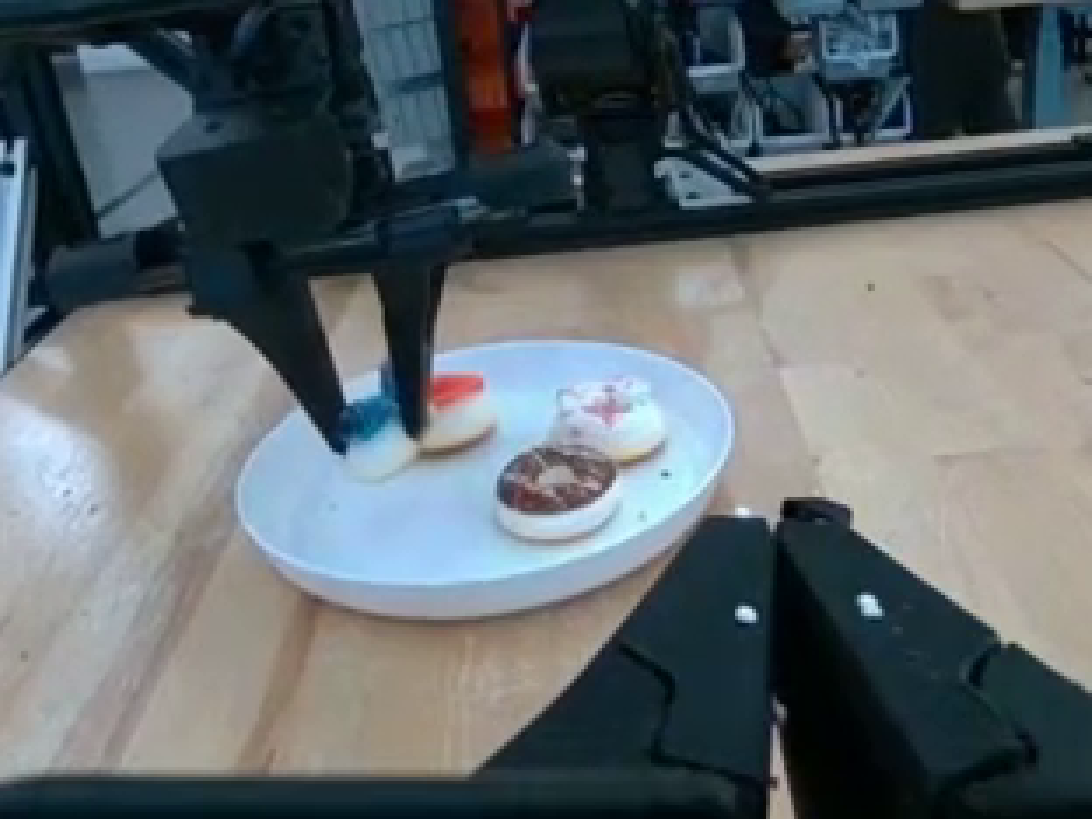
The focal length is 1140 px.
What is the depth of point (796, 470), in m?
0.46
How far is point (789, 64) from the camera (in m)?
2.33
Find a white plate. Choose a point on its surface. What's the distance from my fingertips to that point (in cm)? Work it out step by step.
Where the fingertips would meet: at (767, 539), depth ~ 10.9 cm
White plate: at (390, 547), depth ~ 42.4 cm
Ahead = object depth - fingertip depth = 42.4 - 10.9 = 31.5 cm
Right of the fingertips ~ -11.1 cm
Down from the fingertips ~ 5.7 cm
Straight-line distance = sqrt(ahead**2 + right**2 + down**2) = sqrt(31.5**2 + (-11.1)**2 + 5.7**2) = 33.9 cm
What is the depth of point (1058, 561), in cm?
38.8
